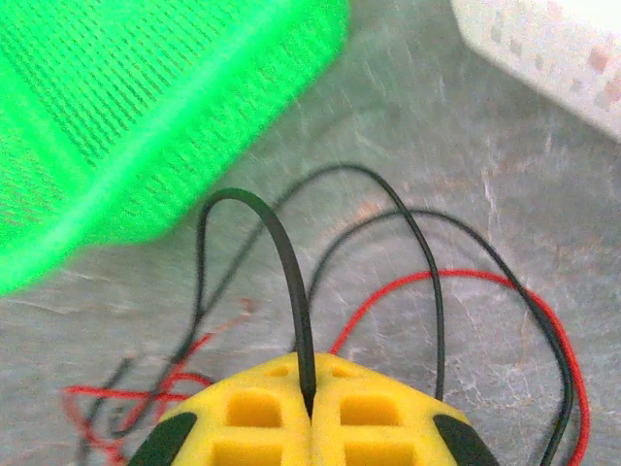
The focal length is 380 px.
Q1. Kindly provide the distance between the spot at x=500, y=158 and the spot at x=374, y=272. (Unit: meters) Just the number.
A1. 0.086

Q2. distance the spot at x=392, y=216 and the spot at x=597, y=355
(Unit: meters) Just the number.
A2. 0.110

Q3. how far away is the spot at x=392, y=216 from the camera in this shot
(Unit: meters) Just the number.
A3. 0.200

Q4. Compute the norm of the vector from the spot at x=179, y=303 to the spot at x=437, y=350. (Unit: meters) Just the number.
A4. 0.144

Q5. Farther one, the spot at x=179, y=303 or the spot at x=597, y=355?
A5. spot at x=179, y=303

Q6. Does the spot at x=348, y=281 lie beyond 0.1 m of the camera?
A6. yes

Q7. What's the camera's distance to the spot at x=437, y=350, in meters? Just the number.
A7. 0.182

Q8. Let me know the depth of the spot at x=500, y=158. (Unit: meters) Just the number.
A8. 0.192

